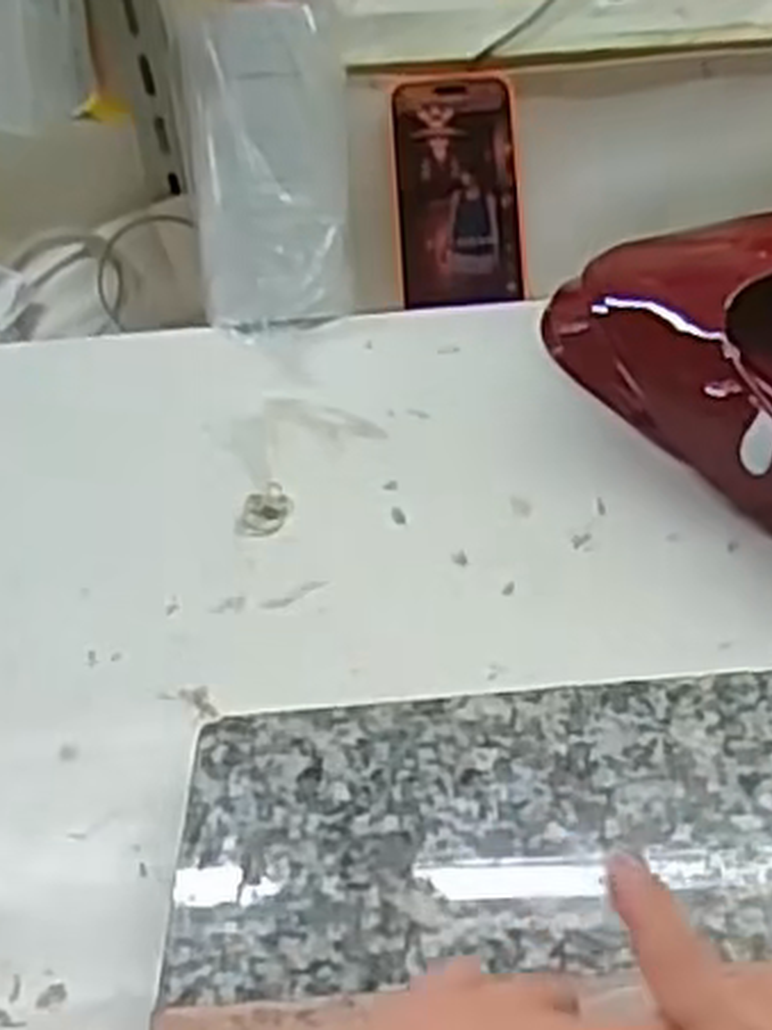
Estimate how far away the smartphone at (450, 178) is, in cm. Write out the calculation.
Edges: (448, 77), (464, 305)
Real span across the view ≈ 14.3 cm
Span in the image = √((464 - 448)² + (305 - 77)²) = 229 px
Focal length ≈ 1310 px
Depth = focal length × real span / span in the image = 1310 × 14.3 / 229 = 81.8 cm
